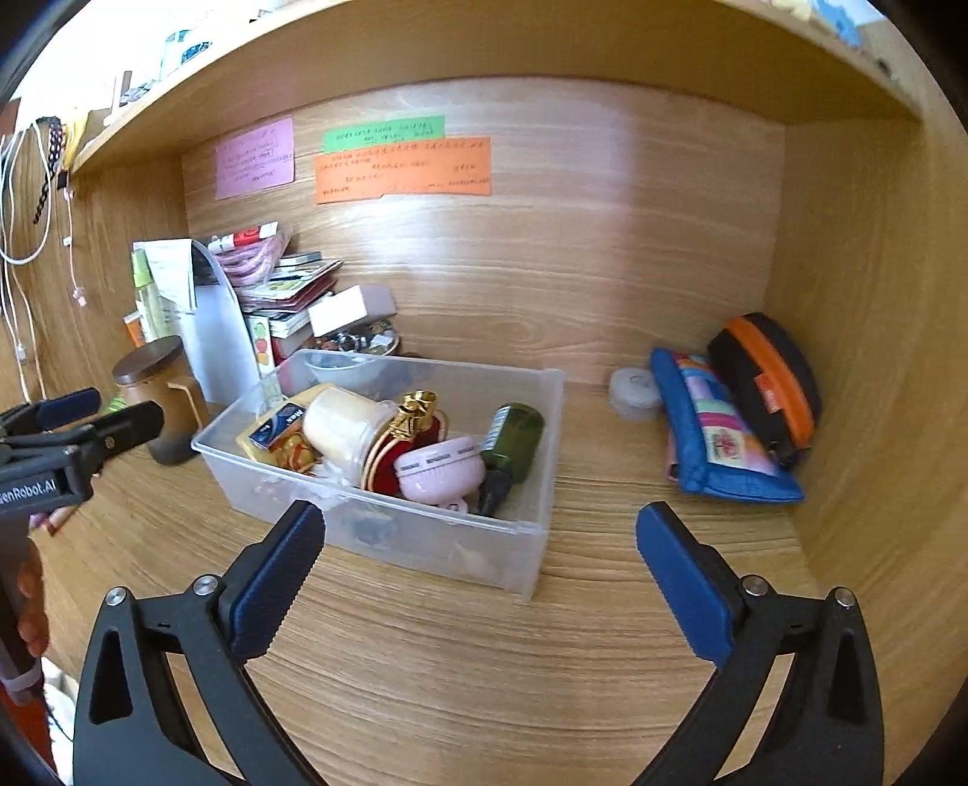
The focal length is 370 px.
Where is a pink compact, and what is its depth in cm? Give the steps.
Location: (438, 468)
Opposite edges: (400, 492), (485, 468)
Span in pixels = √((485 − 400)² + (492 − 468)²) = 88 px
Real span ≈ 5.9 cm
Distance from the camera = focal length × real span ÷ span in pixels = 370 × 5.9 ÷ 88 = 24.8 cm
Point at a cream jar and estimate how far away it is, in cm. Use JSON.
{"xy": [344, 423], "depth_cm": 25.0}
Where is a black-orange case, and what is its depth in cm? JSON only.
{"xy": [769, 375], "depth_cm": 23.1}
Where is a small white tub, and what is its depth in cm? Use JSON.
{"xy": [633, 393], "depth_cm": 36.6}
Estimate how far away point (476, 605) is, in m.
0.208
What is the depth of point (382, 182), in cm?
34.6
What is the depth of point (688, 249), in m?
0.320
